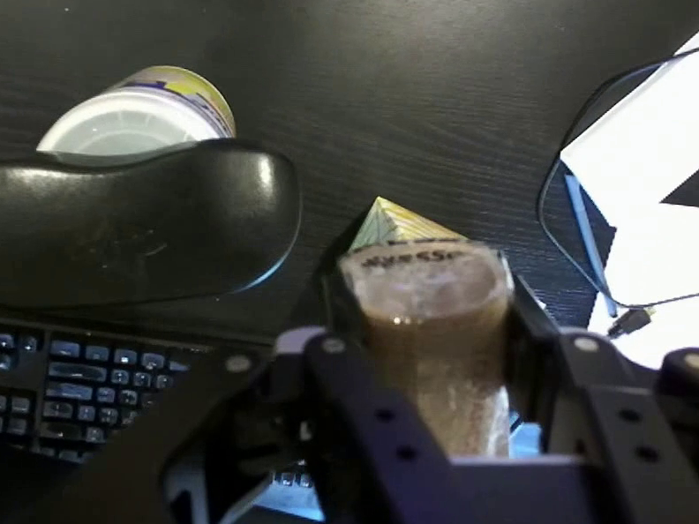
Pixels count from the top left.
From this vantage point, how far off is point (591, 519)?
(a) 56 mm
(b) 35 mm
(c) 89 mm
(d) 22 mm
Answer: c
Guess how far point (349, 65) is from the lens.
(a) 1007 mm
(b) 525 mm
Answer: b
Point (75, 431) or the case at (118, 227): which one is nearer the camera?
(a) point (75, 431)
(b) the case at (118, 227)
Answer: b
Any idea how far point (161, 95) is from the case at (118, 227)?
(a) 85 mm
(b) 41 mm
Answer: a
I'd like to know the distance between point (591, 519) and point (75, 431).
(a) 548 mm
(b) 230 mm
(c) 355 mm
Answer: a
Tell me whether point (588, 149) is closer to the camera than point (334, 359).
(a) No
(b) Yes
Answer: a
